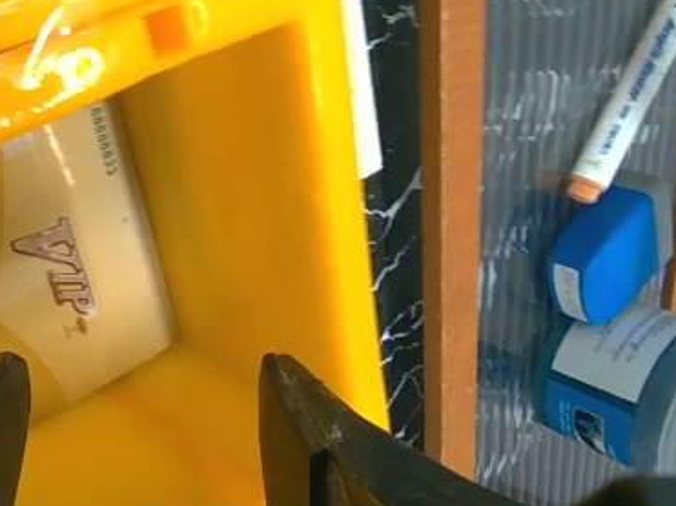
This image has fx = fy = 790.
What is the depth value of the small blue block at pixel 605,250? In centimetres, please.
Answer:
~31.7 centimetres
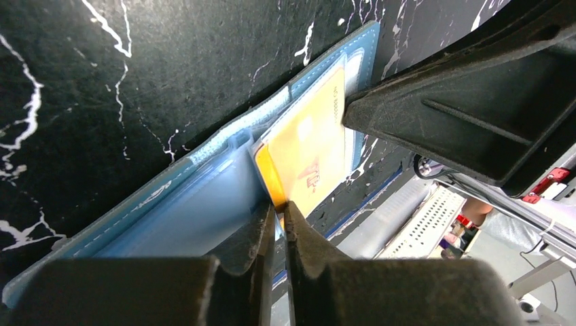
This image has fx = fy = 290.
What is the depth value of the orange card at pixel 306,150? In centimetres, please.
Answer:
~13.9 centimetres
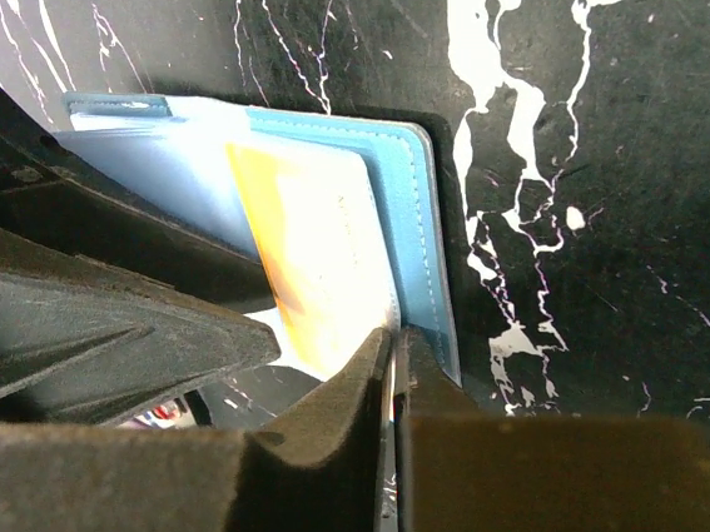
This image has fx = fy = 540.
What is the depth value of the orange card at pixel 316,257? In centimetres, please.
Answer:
~15.7 centimetres
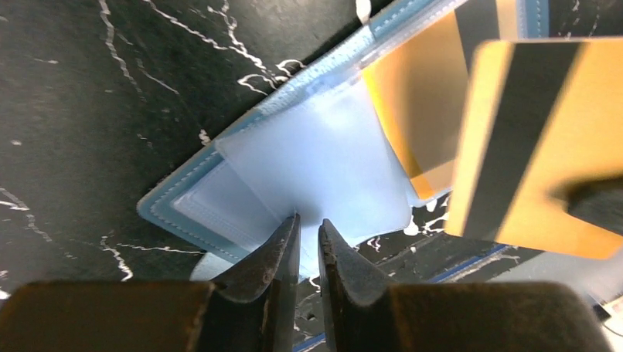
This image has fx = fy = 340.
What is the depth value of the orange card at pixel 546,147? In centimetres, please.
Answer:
~9.3 centimetres
